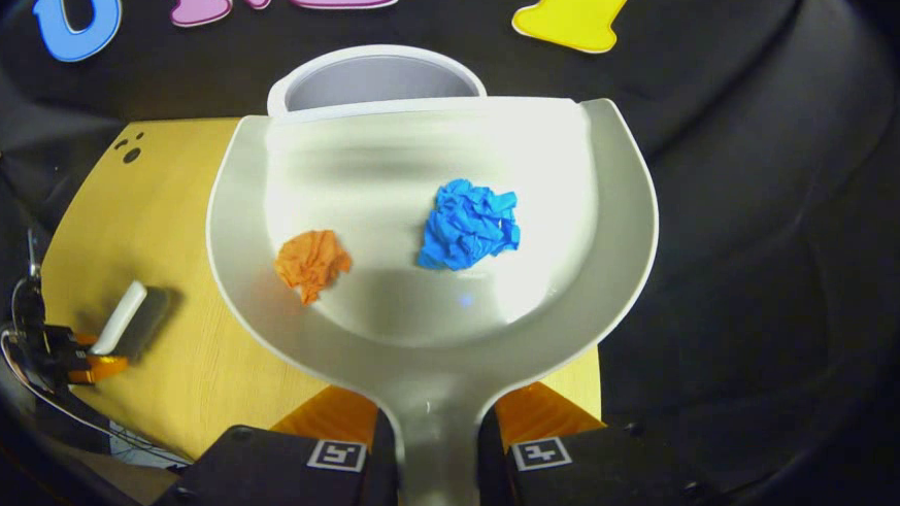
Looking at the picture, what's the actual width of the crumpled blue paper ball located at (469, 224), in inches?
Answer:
1.9 in
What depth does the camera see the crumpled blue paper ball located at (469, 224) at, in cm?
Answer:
16.2 cm
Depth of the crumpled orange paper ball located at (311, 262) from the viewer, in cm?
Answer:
16.5 cm
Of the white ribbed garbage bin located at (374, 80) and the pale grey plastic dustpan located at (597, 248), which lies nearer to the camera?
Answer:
the pale grey plastic dustpan
